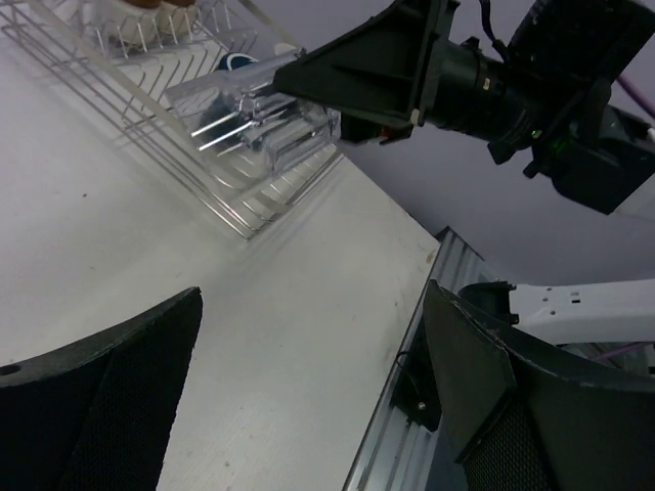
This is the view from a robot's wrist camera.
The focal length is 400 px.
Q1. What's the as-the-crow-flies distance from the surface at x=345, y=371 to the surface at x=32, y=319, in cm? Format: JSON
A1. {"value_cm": 32.2}

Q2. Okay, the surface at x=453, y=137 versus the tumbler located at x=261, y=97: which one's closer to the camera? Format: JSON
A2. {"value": "tumbler located at x=261, y=97"}

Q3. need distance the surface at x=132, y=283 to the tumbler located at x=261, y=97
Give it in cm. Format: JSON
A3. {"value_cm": 26.2}

